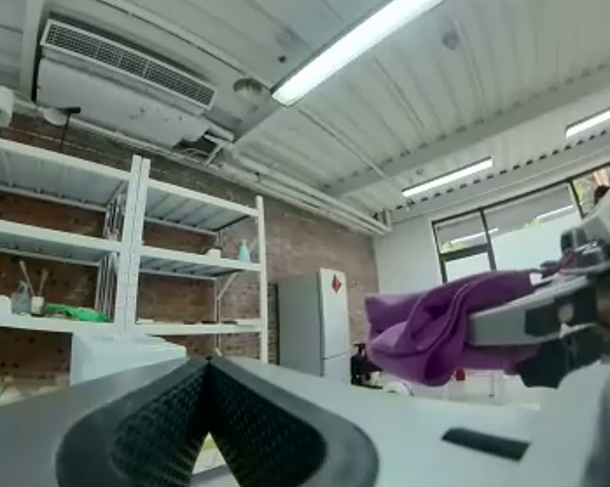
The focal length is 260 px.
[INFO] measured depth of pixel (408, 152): 11.4 feet
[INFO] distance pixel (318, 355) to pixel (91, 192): 7.7 feet
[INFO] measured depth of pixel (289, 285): 9.2 feet
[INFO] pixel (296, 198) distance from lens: 11.2 feet
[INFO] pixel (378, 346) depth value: 0.8 feet
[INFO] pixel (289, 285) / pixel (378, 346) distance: 8.6 feet
